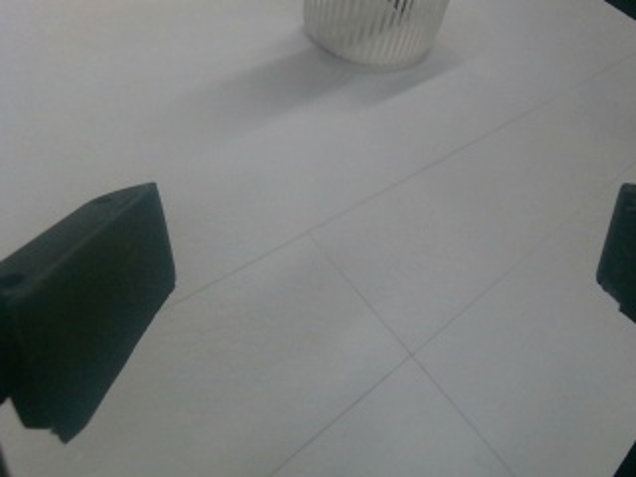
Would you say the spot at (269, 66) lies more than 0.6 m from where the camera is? No.
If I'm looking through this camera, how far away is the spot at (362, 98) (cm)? About 33.9 cm.
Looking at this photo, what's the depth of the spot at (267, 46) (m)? About 0.358 m.
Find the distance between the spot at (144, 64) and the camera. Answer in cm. About 32.3 cm.
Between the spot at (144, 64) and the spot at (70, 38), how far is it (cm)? About 5.6 cm.
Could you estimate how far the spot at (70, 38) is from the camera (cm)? About 32.7 cm.
